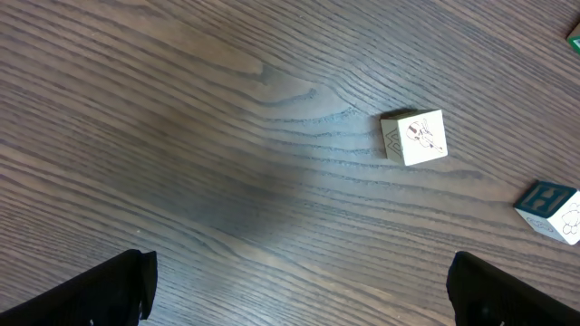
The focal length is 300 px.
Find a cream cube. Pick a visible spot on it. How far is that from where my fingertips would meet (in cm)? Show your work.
Where the fingertips would meet: at (288, 267), depth: about 9.5 cm
Cream cube: at (415, 137), depth: about 18.9 cm
Ahead = object depth - fingertip depth = 18.9 - 9.5 = 9.4 cm
Right of the fingertips: about 8.1 cm
Down from the fingertips: about -5.1 cm
Straight-line distance = sqrt(ahead^2 + right^2 + down^2) = sqrt(9.4^2 + 8.1^2 + (-5.1)^2) = 13.4 cm
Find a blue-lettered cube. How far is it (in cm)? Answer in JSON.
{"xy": [548, 209], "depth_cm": 21.3}
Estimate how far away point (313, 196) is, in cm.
21.9
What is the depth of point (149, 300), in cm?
10.1
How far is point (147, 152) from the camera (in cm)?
20.3
